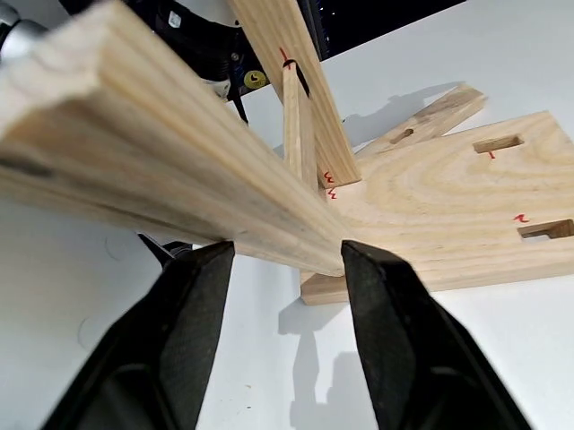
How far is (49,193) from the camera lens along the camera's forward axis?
0.062 meters

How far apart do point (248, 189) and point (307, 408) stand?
197 mm

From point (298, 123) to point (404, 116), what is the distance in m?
0.270

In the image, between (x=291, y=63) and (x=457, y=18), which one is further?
(x=457, y=18)

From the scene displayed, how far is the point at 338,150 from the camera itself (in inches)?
9.59

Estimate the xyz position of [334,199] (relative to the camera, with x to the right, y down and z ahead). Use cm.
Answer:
(4.8, -3.2, 26.7)

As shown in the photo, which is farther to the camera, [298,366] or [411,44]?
[411,44]

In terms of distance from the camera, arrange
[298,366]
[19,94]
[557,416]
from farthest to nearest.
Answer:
1. [298,366]
2. [557,416]
3. [19,94]

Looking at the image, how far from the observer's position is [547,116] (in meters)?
0.239

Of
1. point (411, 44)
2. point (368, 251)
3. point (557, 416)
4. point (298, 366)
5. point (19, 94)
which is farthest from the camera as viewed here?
point (411, 44)

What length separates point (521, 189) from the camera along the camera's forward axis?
20.9cm

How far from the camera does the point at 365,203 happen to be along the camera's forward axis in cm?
25.1

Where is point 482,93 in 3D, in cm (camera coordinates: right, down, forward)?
(22.8, -16.1, 31.8)

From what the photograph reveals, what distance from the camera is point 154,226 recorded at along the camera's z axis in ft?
0.251

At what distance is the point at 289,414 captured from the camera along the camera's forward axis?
207 mm

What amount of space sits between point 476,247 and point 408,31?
0.497 m

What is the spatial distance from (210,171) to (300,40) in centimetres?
16.3

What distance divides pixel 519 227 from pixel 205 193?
8.93 inches

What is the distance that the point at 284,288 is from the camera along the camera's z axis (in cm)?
27.0

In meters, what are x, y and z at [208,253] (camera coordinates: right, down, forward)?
(-0.022, 0.006, 0.076)

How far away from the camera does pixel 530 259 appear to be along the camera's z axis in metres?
0.184

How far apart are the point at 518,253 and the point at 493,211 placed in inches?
1.40

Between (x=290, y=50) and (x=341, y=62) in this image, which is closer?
(x=290, y=50)
